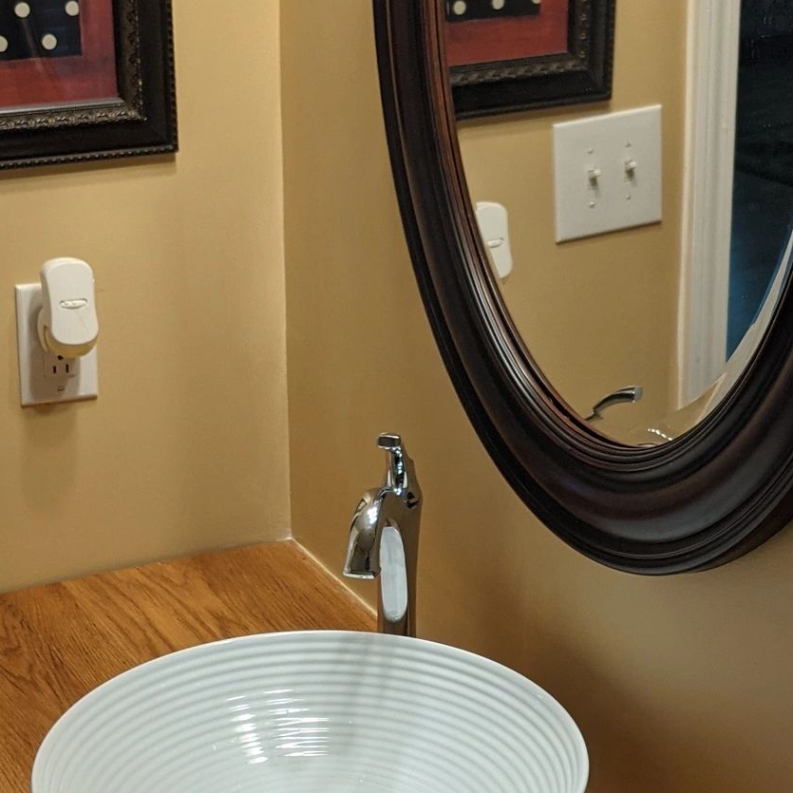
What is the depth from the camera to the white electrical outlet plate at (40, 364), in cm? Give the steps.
Edges: (35, 282), (41, 406)
Actual span across the view: about 12.4 cm
Span in pixels = sqrt((41 - 35)^2 + (406 - 282)^2) = 124 px
Focal length: about 1860 px
Depth = focal length * actual span / span in pixels = 1860 * 12.4 / 124 = 186.0 cm
